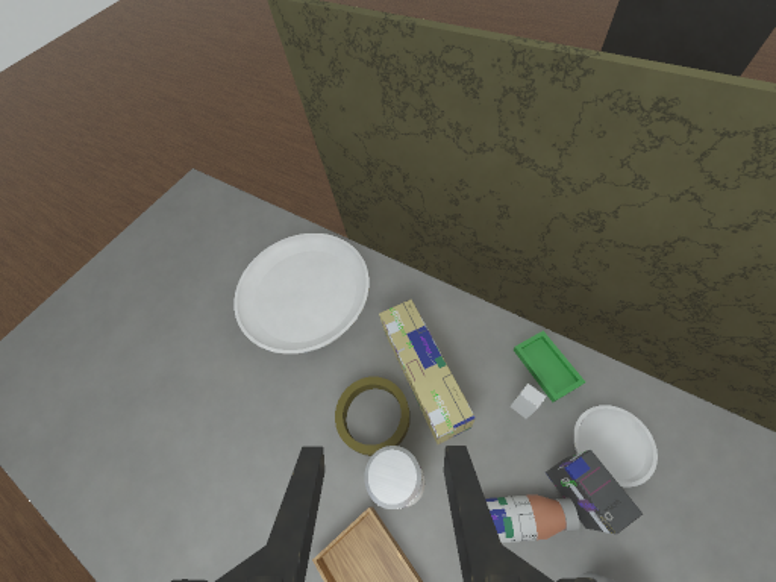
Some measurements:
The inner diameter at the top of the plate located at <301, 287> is 209 mm.
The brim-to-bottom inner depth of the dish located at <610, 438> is 12 mm.
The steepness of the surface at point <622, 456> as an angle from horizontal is 0°.
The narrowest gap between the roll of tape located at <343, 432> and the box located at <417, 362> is 13 mm.
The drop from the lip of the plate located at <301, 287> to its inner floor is 19 mm.
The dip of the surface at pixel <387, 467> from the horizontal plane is 0°.
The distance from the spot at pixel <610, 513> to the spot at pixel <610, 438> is 123 mm.
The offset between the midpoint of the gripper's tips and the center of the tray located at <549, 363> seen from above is 228 mm.
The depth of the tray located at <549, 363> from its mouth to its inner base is 8 mm.
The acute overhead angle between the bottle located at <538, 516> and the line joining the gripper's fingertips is 4°.
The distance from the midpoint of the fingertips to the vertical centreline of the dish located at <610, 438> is 232 mm.
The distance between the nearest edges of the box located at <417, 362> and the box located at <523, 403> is 59 mm.
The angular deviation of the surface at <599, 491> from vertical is 89°.
